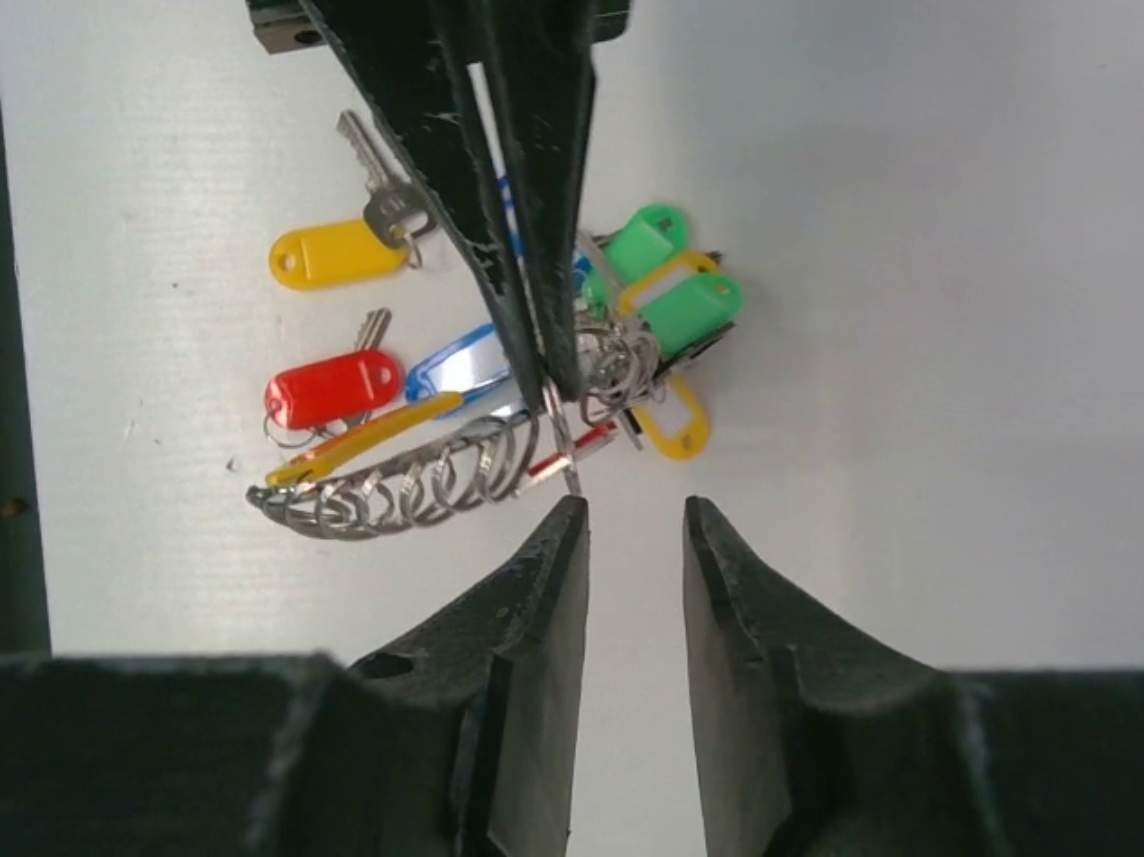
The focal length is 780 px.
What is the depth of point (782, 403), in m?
0.302
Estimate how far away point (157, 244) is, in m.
0.279
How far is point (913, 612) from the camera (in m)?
0.311
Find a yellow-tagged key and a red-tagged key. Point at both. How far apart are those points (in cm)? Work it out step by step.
Yellow-tagged key: at (331, 253), depth ≈ 28.0 cm
Red-tagged key: at (331, 388), depth ≈ 28.1 cm
Gap across the image ≈ 4.9 cm
Depth gap = 28.1 - 28.0 = 0.1 cm
Total distance = √(gap across the image² + depth gap²) = √(4.9² + 0.1²) = 4.9 cm
